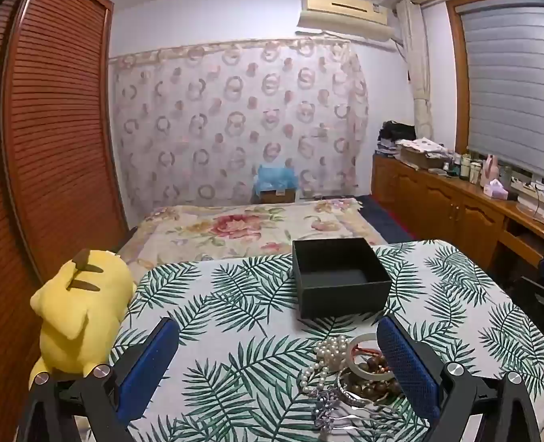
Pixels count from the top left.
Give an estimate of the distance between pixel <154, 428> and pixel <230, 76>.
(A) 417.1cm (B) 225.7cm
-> B
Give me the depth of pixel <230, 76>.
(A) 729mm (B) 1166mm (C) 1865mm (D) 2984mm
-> C
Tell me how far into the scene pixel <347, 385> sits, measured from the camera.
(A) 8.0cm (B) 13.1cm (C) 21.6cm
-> C
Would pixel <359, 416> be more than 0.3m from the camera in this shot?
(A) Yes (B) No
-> B
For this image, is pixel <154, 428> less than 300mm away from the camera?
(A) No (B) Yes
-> B
